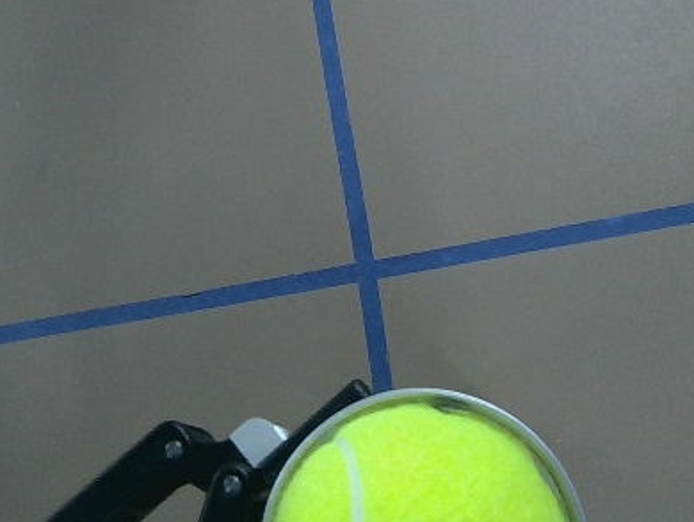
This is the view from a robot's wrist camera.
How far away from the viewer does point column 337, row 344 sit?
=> 419 mm
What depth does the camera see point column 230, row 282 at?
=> 436 mm
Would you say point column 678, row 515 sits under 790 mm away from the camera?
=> yes
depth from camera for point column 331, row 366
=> 418 mm
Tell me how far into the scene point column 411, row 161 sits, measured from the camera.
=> 430 mm
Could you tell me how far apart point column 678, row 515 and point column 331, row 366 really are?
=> 177 mm
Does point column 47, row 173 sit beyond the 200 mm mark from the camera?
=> yes
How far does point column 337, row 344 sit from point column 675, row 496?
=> 174 mm
